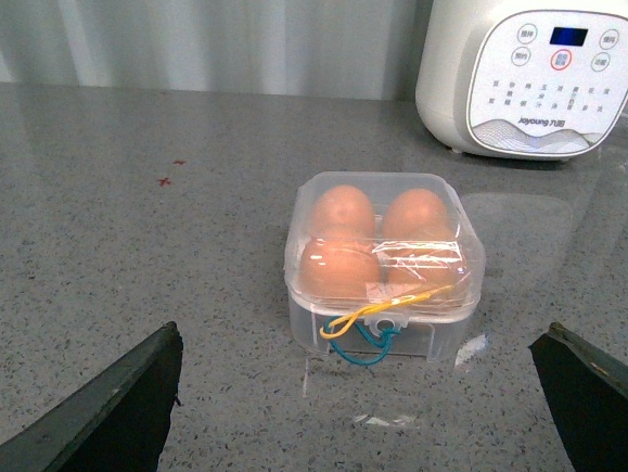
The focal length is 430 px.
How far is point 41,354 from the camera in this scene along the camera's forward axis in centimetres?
22.2

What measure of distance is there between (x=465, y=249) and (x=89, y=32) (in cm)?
68.1

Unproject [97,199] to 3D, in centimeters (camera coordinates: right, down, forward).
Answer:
(-18.4, -3.1, 36.9)

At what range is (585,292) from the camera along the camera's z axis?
287 millimetres

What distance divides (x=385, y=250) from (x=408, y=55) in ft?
1.779

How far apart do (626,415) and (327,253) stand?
0.483 feet

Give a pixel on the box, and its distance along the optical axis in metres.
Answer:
[382,269], 0.213 metres

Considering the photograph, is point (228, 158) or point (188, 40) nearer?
point (228, 158)

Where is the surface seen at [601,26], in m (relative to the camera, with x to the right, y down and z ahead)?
(0.255, -0.186, 0.382)

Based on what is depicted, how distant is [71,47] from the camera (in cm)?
66.8

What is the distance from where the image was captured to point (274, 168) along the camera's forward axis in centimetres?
43.9

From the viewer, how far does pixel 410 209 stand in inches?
9.94

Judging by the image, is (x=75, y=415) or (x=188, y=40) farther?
(x=188, y=40)

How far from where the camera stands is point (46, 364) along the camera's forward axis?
21.7 centimetres

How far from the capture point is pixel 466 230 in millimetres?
233

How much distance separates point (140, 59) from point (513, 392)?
0.689 m

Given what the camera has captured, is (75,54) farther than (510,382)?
Yes

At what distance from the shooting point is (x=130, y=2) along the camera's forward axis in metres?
0.635
